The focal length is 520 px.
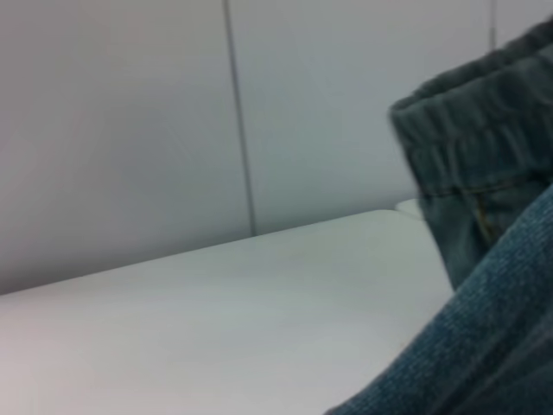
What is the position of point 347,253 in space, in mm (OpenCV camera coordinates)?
(73, 50, 586)

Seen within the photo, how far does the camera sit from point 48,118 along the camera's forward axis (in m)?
0.55

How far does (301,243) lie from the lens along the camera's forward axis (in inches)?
24.81

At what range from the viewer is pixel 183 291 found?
521 mm

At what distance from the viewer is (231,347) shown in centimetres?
41.7

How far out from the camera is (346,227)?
671mm

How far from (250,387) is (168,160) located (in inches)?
12.76

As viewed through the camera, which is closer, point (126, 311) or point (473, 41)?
point (126, 311)

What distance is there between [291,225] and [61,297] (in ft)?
0.97

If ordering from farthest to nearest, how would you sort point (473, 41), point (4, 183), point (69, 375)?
point (473, 41), point (4, 183), point (69, 375)

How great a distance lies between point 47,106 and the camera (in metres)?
0.54

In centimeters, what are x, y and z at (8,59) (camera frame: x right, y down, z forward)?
(-26.8, -14.6, 51.6)

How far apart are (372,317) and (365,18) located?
0.40 meters

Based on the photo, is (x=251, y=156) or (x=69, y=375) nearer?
(x=69, y=375)

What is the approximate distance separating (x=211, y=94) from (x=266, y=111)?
73 millimetres

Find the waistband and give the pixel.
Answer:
(475, 111)

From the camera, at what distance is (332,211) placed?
2.370 ft

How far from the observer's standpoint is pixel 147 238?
0.62 m
